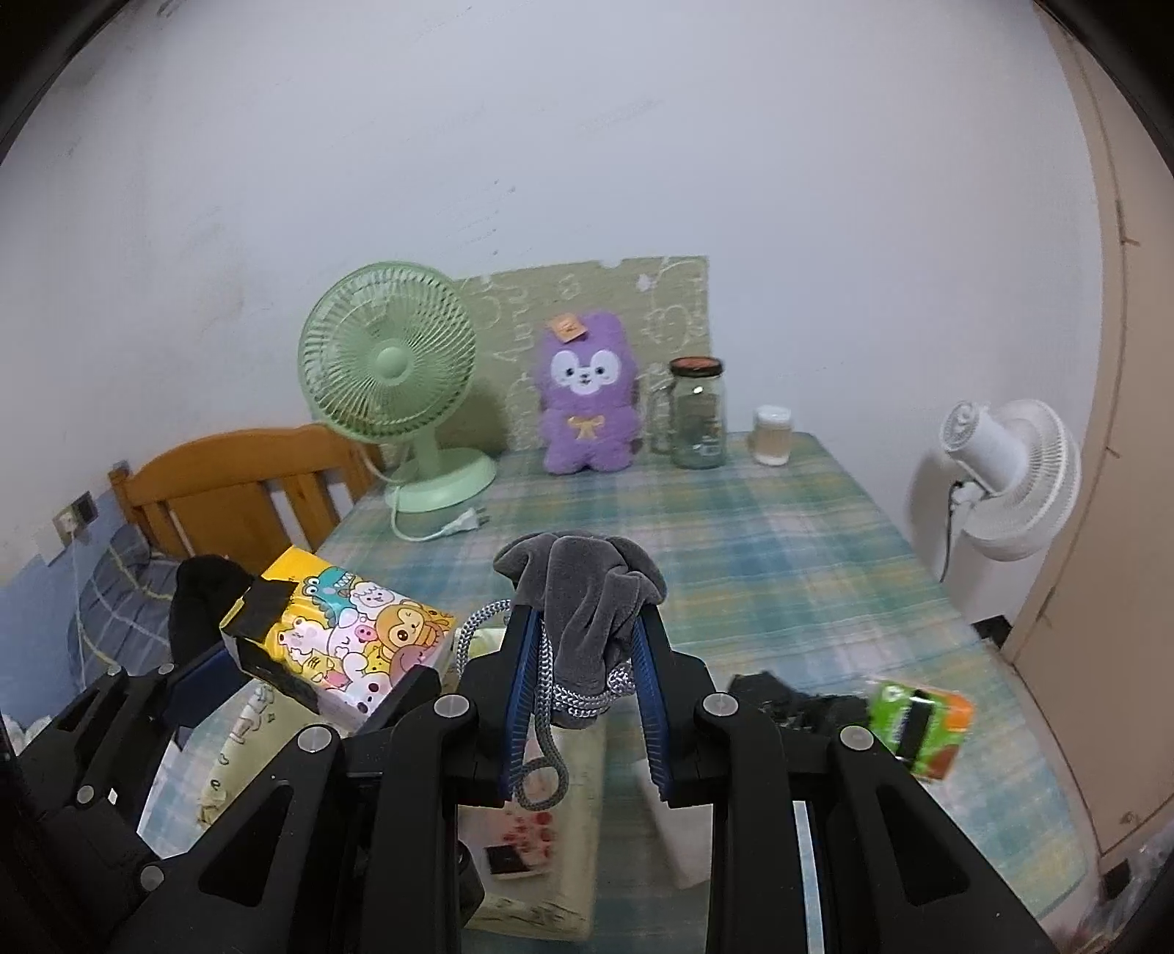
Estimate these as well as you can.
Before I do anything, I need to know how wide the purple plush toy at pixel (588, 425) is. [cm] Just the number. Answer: 12.6
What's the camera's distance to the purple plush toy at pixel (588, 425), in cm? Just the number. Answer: 58.4
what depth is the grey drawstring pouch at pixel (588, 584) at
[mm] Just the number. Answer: 115
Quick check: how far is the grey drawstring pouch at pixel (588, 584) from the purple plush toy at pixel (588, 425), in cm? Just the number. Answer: 48.4
